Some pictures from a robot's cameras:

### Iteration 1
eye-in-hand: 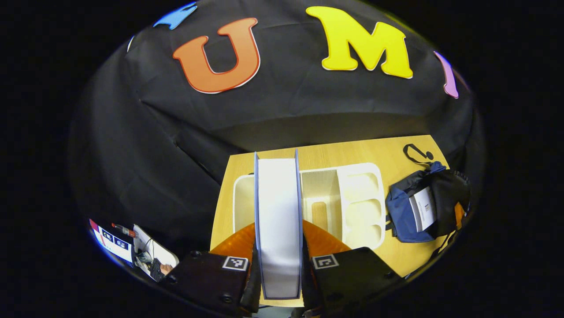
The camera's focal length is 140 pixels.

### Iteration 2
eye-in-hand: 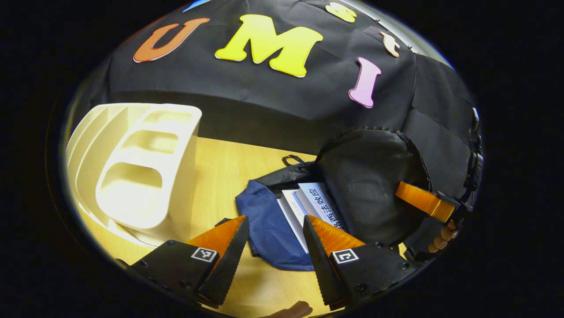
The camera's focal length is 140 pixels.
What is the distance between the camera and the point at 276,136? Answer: 0.601 m.
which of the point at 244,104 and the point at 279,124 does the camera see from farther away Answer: The point at 279,124.
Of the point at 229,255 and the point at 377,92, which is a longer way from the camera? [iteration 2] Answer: The point at 377,92.
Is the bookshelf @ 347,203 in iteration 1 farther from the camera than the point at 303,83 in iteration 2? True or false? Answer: False.
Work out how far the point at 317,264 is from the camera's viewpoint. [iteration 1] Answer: 0.056 m.
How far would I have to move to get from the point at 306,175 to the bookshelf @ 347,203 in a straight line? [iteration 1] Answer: 0.117 m.
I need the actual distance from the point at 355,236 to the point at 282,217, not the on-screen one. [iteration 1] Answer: 0.232 m.
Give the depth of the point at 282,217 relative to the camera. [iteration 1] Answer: 0.106 m.
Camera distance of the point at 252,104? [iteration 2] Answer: 0.478 m.
